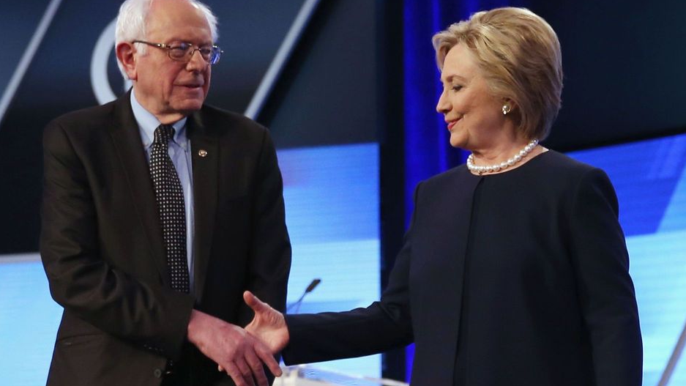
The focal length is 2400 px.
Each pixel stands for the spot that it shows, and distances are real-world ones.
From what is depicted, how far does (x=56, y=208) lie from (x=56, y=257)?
0.39ft

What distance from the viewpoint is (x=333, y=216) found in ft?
32.4

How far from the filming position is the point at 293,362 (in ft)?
14.6

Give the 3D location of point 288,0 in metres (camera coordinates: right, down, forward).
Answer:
(-0.23, -0.81, 10.08)

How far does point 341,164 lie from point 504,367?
19.7 ft

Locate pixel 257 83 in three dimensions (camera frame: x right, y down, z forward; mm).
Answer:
(-361, -459, 10117)

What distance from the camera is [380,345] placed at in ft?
14.7

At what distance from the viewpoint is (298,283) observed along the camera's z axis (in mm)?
9780

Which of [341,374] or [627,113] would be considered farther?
[627,113]

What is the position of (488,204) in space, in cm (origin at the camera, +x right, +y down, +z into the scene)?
(25, 2, 411)

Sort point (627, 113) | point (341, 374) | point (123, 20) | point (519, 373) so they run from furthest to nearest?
point (627, 113)
point (341, 374)
point (123, 20)
point (519, 373)

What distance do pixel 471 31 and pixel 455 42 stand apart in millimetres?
76

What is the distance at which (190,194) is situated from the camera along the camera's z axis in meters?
4.55

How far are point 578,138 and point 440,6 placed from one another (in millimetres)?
792

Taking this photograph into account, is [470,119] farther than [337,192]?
No

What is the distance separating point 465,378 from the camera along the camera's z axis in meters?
3.99

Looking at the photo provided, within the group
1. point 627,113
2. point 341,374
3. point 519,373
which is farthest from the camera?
point 627,113

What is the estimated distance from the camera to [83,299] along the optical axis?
4272mm

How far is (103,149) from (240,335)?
52 centimetres

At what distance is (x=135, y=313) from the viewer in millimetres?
4221

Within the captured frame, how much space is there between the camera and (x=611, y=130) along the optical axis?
31.9ft

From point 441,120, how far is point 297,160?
25.0 inches

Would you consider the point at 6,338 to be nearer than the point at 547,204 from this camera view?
No
